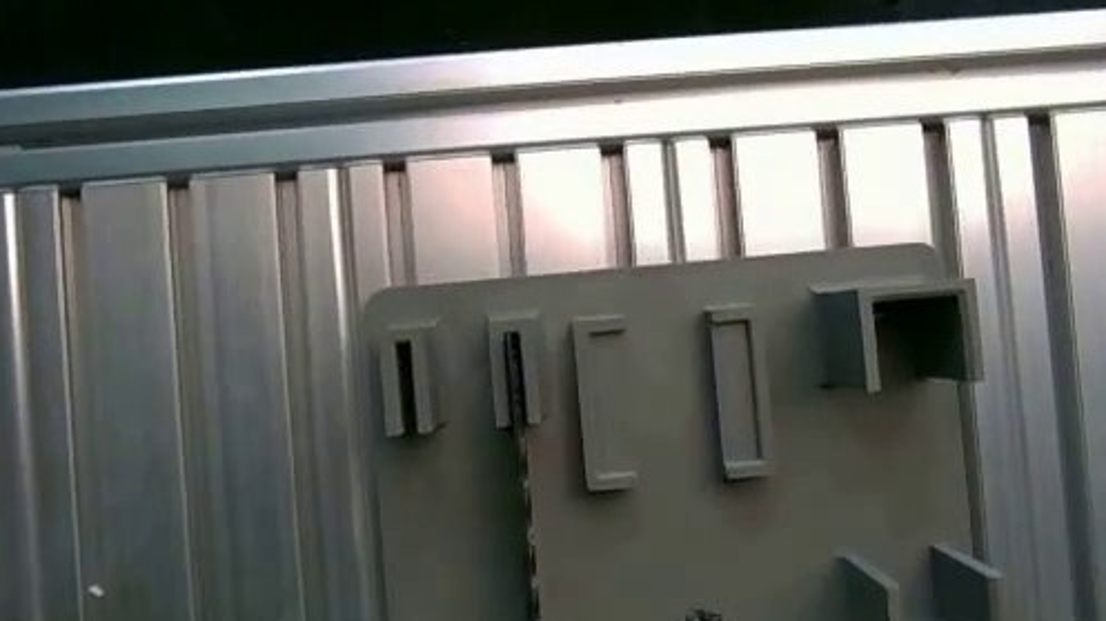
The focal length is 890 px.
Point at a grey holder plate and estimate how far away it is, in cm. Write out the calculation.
Position in the image: (724, 450)
Opposite edges: (385, 560), (969, 509)
Size in the image = √((969 − 385)² + (560 − 509)²) = 586 px
Real size ≈ 20.6 cm
Distance = focal length × real size ÷ size in the image = 890 × 20.6 ÷ 586 = 31.3 cm
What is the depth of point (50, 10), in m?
1.138
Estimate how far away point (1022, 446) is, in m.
0.317
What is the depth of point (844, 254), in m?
0.314
